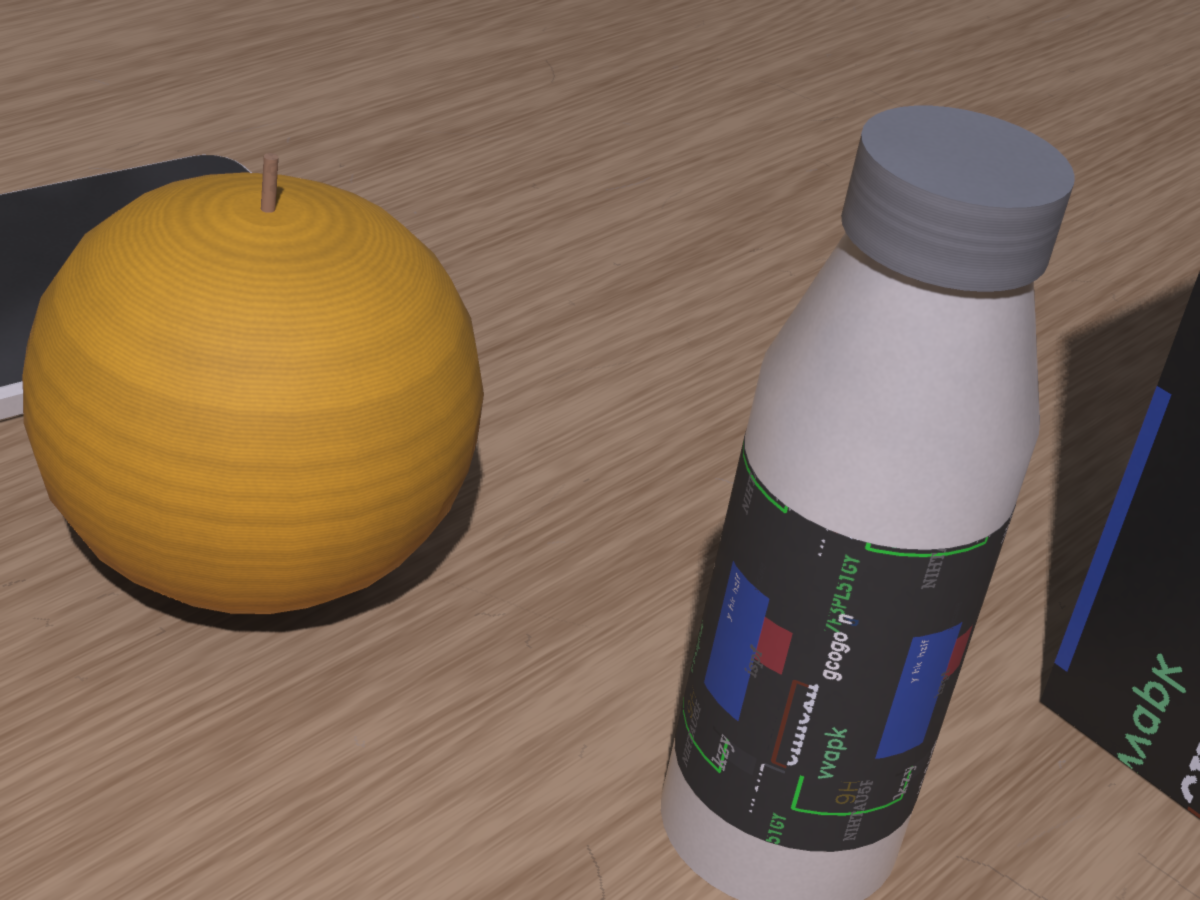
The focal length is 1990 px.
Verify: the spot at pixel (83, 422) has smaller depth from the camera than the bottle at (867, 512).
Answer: no
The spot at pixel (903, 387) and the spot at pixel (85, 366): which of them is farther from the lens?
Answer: spot at pixel (85, 366)
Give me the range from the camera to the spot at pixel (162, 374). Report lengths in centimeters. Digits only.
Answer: 32.7
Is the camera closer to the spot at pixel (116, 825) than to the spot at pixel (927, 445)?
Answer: no
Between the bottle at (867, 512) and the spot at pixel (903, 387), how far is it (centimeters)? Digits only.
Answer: 2.0
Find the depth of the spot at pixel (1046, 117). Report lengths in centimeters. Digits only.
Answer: 61.9
